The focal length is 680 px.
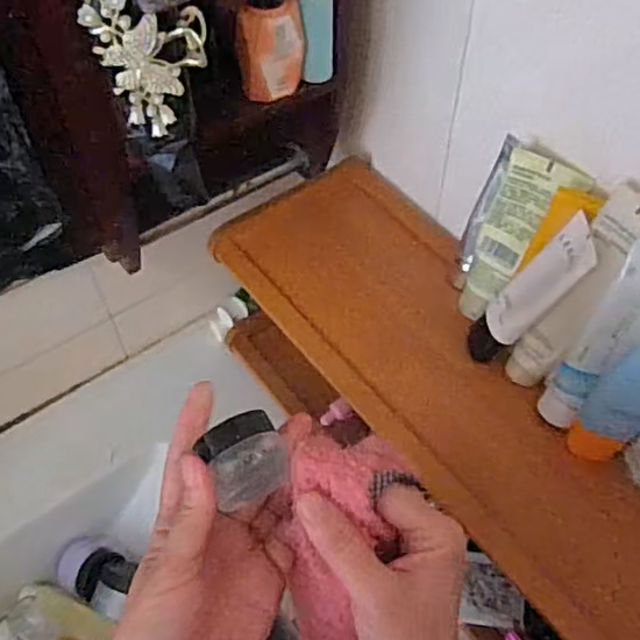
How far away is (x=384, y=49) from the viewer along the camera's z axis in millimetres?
602

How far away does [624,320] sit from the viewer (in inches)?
18.32

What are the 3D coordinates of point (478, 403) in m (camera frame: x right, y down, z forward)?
(0.124, 0.066, 0.534)

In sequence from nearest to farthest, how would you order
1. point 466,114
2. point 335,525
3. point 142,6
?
point 335,525 < point 142,6 < point 466,114

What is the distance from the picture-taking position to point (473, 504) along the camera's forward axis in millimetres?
486

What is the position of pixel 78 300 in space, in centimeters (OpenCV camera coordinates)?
(-24.2, -1.8, 66.6)

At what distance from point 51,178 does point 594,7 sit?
0.403 m

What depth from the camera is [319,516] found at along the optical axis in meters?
0.317

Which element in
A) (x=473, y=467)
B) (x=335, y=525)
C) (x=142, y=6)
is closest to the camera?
(x=335, y=525)

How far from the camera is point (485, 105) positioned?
0.537 metres

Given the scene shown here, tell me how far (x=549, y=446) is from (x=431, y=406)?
0.300ft

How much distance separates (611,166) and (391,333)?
0.210m

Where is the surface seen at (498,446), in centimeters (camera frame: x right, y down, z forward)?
(13.4, 9.6, 51.2)

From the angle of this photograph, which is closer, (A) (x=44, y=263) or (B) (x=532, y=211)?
(B) (x=532, y=211)

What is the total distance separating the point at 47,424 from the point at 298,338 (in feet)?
1.068

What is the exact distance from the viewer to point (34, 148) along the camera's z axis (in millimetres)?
511

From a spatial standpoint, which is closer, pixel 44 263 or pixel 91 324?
pixel 44 263

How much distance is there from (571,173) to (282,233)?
26.3cm

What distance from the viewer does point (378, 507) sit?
0.323 meters

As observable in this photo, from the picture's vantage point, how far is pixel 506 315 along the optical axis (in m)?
0.521

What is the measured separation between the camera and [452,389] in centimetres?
54.2

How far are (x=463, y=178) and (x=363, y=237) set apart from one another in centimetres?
10.7

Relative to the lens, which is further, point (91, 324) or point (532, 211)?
point (91, 324)
